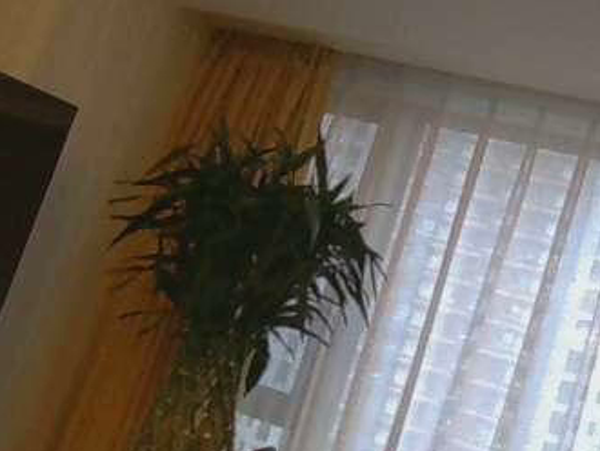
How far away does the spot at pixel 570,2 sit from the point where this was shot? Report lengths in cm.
186.2 centimeters
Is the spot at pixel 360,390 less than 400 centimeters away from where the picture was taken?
yep
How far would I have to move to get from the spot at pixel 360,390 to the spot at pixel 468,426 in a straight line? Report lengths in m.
0.408 meters
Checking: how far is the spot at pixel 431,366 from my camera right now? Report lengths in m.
2.481 meters
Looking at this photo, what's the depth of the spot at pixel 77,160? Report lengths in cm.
250.2 centimeters
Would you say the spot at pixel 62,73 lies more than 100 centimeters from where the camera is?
yep
